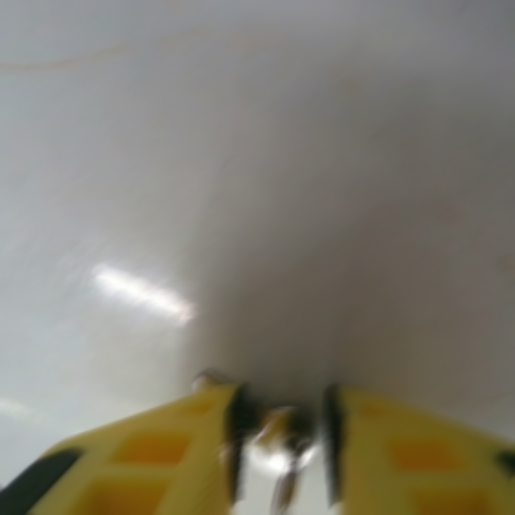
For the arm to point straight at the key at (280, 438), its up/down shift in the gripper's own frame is 6 mm down.
